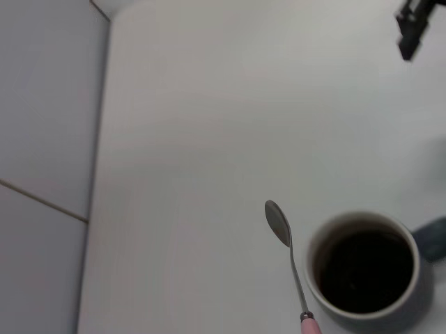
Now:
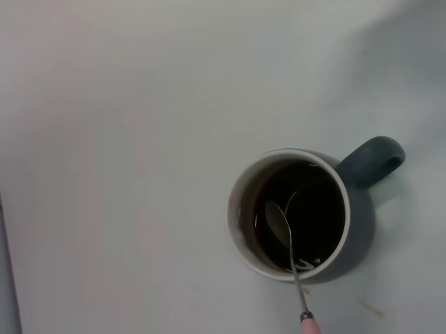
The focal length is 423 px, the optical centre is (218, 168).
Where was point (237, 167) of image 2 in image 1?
[312, 228]
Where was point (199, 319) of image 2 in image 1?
out of view
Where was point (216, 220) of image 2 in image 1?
[283, 270]
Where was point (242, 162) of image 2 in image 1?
[318, 225]
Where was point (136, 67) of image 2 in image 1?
[238, 131]
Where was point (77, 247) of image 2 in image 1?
[151, 269]
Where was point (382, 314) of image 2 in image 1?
out of view
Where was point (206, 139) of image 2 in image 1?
[288, 199]
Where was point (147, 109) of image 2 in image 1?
[240, 165]
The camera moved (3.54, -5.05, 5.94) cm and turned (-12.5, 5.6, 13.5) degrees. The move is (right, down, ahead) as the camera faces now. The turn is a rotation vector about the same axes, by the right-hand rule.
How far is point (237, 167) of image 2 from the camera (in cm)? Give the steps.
In image 1: (312, 228)
Lens distortion: small
Corrected for the turn = (312, 228) rotated by (12.5, -5.6, -13.5) degrees = (270, 117)
Shift in y = 117 - 167 = -50 px
Pixels from centre = 117 - 168 = -51 px
Depth = (focal length · move down - pixels from centre · move ahead) / shift = (423 · (-5.05) - (-51) · 5.94) / (-50) = (-2136.15 - (-302.94)) / (-50) = -1833.21 / (-50) = 36.7 cm
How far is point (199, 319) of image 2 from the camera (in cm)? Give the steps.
In image 1: out of view, so can't triangulate
Depth by eye ≈ 36.6 cm
